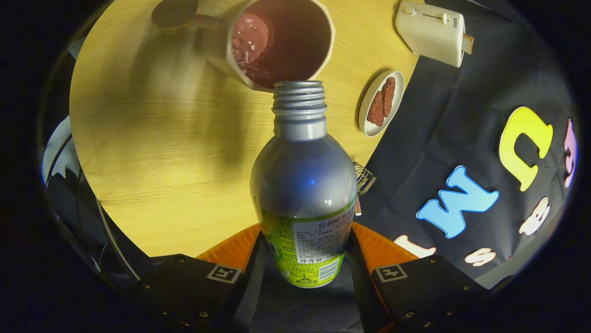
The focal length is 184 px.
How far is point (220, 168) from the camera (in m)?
0.248
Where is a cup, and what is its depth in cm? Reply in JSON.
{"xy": [277, 38], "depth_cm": 15.2}
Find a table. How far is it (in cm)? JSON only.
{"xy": [159, 155], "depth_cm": 17.6}
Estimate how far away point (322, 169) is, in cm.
8.5
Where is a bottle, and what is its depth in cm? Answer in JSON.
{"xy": [304, 178], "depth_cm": 8.2}
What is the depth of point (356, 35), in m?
0.270
